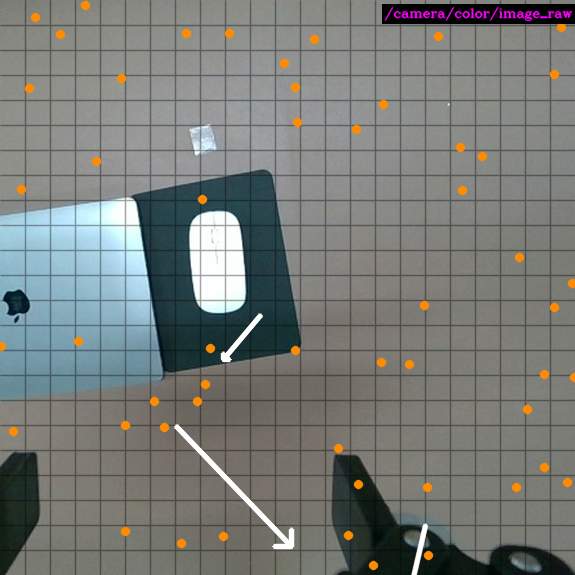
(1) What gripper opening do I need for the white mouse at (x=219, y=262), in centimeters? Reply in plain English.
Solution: About 5.9 centimetres.
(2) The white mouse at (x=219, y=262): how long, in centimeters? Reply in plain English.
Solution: About 11.2 centimetres.
